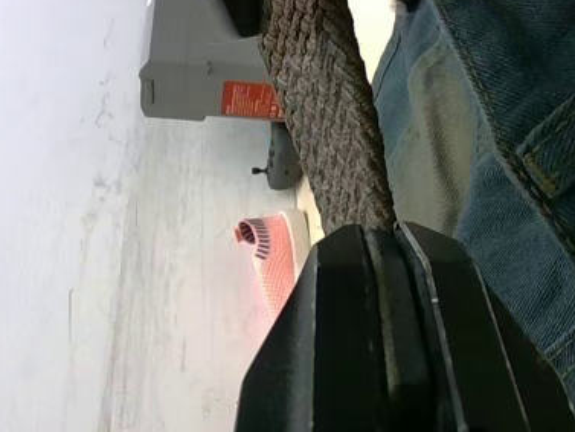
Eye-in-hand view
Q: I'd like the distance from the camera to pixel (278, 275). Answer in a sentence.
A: Pixel (278, 275) sits about 629 mm away.
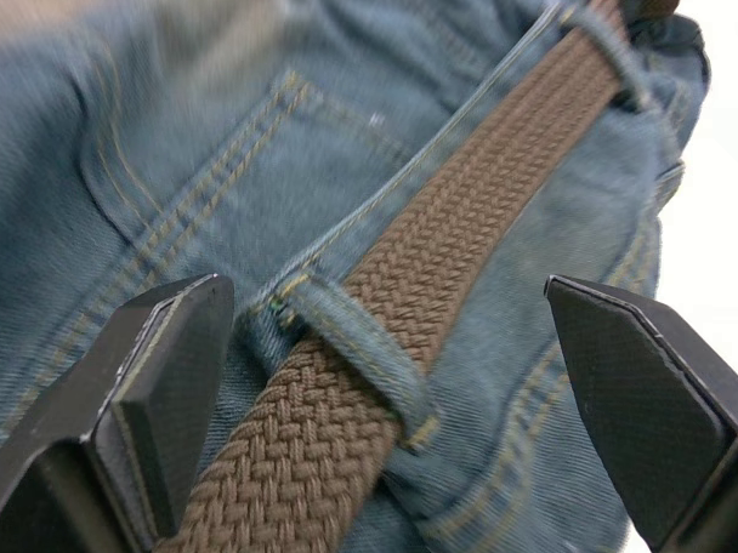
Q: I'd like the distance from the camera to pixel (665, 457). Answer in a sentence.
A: Pixel (665, 457) sits about 68 mm away.
